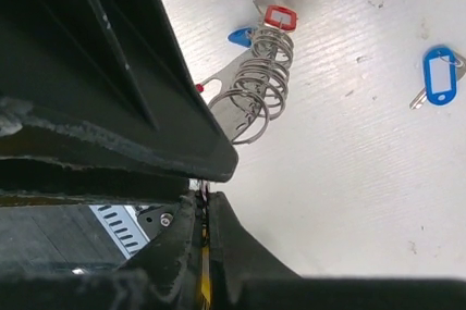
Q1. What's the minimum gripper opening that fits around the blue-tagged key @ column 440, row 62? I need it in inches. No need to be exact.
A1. 1

